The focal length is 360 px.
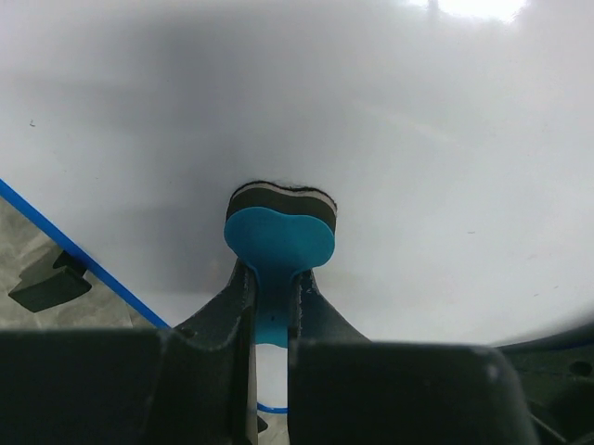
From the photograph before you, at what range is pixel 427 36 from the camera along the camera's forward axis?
0.100 m

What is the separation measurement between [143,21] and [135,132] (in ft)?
0.115

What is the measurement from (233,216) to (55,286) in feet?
0.294

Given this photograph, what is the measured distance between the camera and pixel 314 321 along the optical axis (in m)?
0.088

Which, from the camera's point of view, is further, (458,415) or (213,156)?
(213,156)

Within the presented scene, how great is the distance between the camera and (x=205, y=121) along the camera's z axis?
118mm

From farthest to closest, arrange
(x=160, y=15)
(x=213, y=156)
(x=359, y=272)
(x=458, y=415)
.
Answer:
1. (x=359, y=272)
2. (x=213, y=156)
3. (x=160, y=15)
4. (x=458, y=415)

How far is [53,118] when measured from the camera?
0.119 meters

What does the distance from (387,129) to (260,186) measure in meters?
0.046

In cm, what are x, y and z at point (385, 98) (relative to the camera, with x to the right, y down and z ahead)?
(2.8, -3.9, 11.2)

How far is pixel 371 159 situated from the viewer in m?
0.125

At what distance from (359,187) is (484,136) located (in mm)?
44

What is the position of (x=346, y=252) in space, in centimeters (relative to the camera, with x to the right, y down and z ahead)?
(2.1, 1.2, 15.2)

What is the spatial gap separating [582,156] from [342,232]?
0.085 metres

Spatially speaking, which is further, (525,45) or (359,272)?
(359,272)

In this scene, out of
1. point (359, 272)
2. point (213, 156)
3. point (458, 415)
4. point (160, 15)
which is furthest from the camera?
point (359, 272)

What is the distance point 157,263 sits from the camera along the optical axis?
157mm

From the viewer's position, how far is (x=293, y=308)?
9.9 centimetres

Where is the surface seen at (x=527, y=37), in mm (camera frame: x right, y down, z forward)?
(64, -52, 100)

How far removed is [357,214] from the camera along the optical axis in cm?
13.9

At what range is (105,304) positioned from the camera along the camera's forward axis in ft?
0.591

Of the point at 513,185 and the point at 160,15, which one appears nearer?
the point at 160,15

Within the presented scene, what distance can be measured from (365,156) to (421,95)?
26 millimetres
